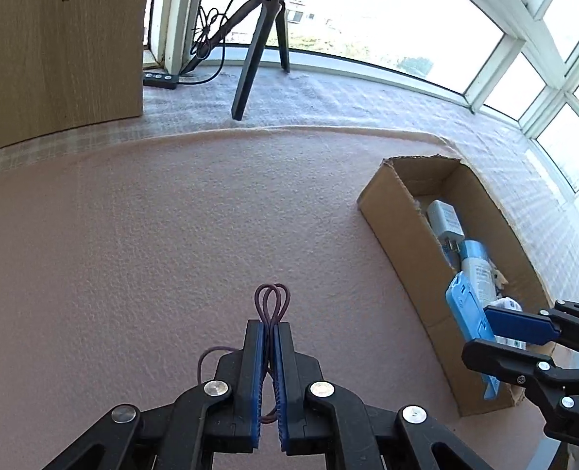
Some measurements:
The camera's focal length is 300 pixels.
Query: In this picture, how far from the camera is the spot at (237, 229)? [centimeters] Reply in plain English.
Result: The spot at (237, 229) lies at roughly 24.2cm from the camera.
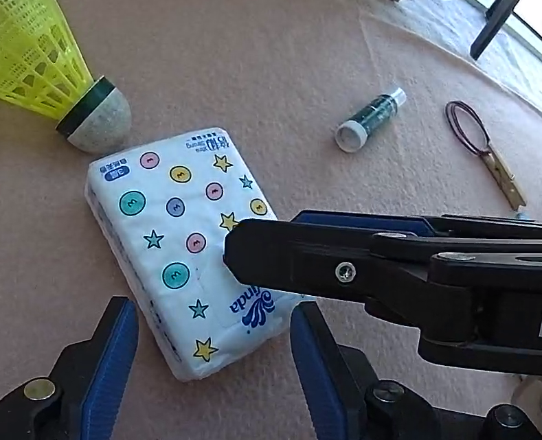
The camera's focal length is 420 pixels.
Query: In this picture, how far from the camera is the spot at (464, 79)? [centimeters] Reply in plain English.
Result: The spot at (464, 79) lies at roughly 35.0cm from the camera.
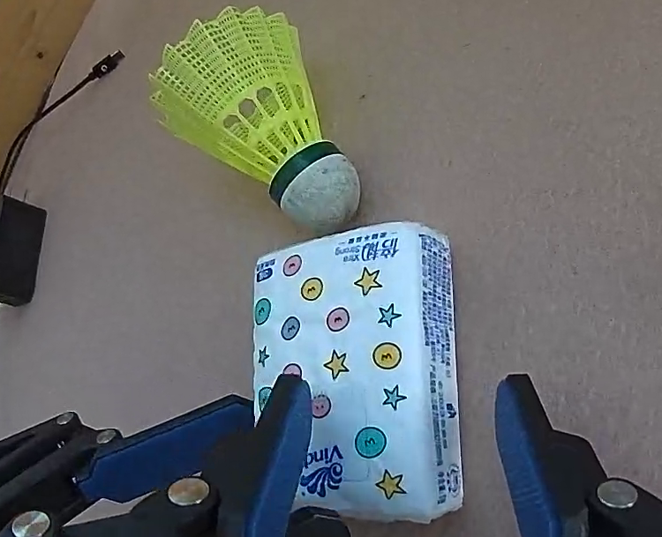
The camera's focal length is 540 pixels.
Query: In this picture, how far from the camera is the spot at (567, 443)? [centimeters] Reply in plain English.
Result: The spot at (567, 443) lies at roughly 8.7cm from the camera.
